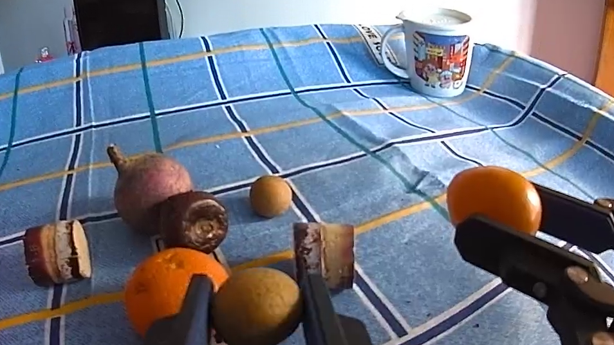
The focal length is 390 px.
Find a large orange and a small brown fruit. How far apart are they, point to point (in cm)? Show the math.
Large orange: at (165, 289), depth ≈ 15.2 cm
Small brown fruit: at (269, 195), depth ≈ 23.6 cm
Offset across the image ≈ 5.7 cm
Depth offset = 23.6 - 15.2 = 8.4 cm
Distance = √(offset across the image² + depth offset²) = √(5.7² + 8.4²) = 10.2 cm
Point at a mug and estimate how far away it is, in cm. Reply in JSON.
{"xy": [434, 51], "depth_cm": 40.1}
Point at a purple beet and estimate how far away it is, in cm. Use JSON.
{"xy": [150, 189], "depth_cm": 21.3}
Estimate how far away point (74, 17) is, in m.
1.889
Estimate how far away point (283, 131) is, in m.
0.350
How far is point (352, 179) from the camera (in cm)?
27.1
